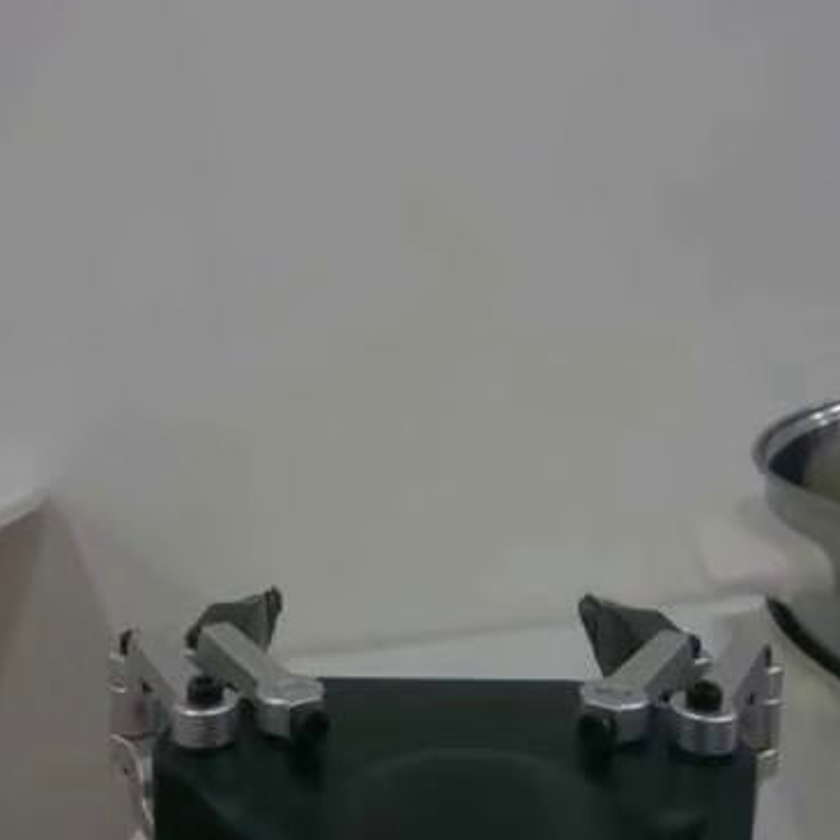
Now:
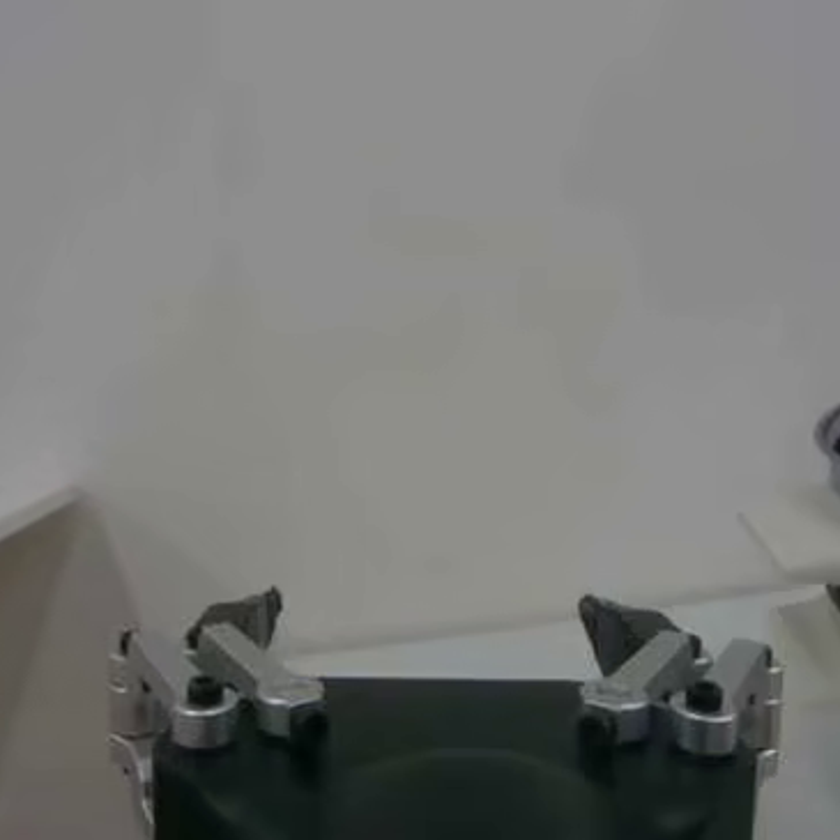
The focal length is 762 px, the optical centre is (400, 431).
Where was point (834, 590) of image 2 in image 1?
[770, 602]
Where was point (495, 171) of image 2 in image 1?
[459, 185]
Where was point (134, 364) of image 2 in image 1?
[102, 372]
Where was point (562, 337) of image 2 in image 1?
[525, 348]
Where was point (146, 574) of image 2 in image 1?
[113, 580]
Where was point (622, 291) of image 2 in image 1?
[583, 303]
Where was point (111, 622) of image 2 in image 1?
[79, 629]
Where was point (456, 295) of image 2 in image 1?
[421, 306]
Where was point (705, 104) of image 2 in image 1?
[663, 123]
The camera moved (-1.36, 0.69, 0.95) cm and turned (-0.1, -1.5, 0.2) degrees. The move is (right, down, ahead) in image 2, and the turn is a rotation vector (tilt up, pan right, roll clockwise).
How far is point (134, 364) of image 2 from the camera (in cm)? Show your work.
Match in image 1: (102, 372)
Lens distortion: small
Without the rotation = (102, 372) rotated by (0.1, 1.5, -0.2) degrees = (125, 372)
Shift in x = 125 − 134 = -9 px, too small to triangulate
Depth ≈ 71.9 cm
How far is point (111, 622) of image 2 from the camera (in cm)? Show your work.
Match in image 1: (79, 629)
Lens distortion: small
Without the rotation = (79, 629) rotated by (0.1, 1.5, -0.2) degrees = (103, 627)
Shift in x = 103 − 111 = -8 px, too small to triangulate
Depth ≈ 77.5 cm
